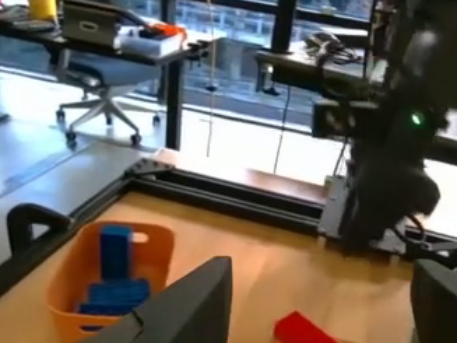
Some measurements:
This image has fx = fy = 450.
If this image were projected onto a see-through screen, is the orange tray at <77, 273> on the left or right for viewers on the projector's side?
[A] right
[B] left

B

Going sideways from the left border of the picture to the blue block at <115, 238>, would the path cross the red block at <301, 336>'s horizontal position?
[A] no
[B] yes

A

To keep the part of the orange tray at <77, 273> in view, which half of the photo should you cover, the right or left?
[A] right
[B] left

A

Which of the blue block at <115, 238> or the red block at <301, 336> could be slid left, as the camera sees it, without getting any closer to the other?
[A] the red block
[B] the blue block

B

